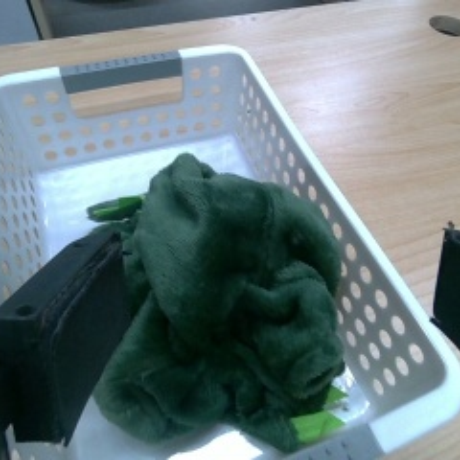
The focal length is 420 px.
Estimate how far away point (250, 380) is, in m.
0.20
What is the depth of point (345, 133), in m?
0.36
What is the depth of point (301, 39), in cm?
45.2
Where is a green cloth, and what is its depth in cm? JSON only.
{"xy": [227, 357], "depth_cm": 20.0}
